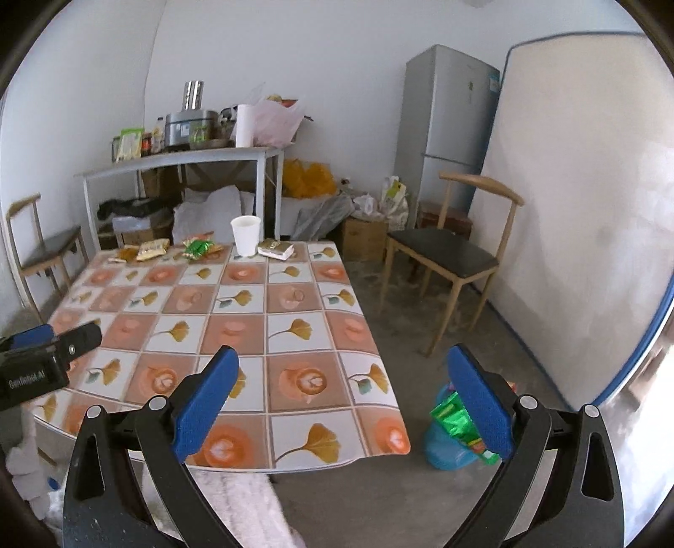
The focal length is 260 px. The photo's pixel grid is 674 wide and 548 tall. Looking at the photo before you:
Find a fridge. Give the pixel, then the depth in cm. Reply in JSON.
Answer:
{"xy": [446, 122], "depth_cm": 145.7}

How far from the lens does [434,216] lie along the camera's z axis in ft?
4.404

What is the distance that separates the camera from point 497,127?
131.7 centimetres

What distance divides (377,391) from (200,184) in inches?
84.49

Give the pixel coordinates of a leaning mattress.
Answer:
[582,219]

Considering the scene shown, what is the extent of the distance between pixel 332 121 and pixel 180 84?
5.186 feet

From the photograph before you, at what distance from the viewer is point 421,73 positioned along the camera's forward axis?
1448mm

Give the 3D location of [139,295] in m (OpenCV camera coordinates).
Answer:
(-0.418, 0.037, 0.402)

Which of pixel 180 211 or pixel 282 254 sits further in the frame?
pixel 180 211

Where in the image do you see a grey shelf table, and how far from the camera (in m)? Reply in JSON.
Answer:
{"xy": [181, 160], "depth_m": 0.865}

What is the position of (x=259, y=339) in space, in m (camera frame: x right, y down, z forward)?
(-0.128, 0.092, 0.363)

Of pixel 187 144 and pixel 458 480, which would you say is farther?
pixel 187 144

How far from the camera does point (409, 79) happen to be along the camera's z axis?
5.441ft

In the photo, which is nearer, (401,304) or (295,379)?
(295,379)

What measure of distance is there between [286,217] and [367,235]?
0.580 m

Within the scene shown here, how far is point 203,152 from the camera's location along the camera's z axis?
83.3 cm

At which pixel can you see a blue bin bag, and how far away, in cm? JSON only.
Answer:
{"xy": [446, 442], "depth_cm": 53.8}

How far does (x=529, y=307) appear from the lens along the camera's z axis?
1.077 meters

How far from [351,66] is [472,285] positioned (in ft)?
6.633

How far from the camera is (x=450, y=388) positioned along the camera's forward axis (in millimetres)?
614

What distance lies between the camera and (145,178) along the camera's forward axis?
1445 mm

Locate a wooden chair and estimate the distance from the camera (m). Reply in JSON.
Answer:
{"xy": [446, 252], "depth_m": 0.949}
